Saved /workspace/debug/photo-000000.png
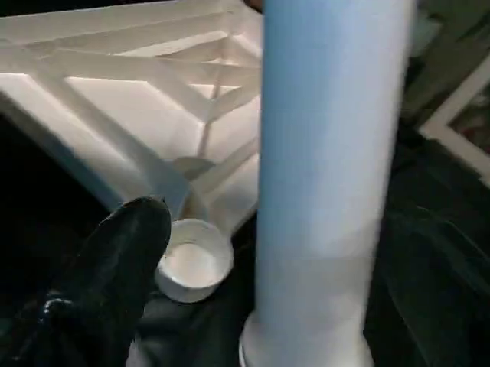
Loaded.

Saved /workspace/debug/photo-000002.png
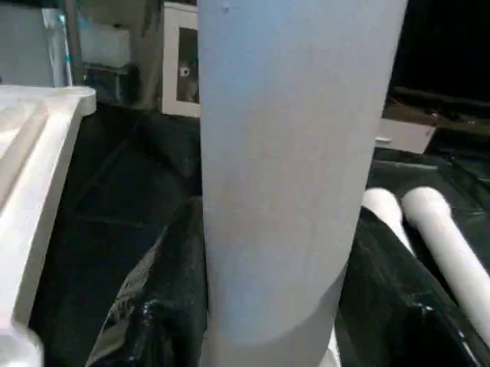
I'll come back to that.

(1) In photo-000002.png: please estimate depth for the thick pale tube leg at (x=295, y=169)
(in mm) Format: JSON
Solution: {"estimate_mm": 60}
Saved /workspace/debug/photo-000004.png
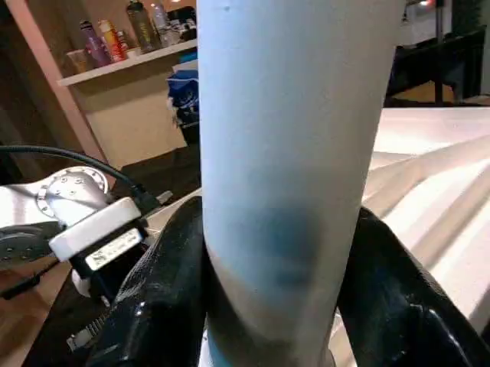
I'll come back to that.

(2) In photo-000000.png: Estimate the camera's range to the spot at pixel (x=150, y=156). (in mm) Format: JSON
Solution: {"estimate_mm": 271}
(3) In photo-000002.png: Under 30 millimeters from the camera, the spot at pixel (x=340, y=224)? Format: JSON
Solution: {"estimate": false}
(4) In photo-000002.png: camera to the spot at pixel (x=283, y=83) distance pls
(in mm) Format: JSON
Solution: {"estimate_mm": 54}
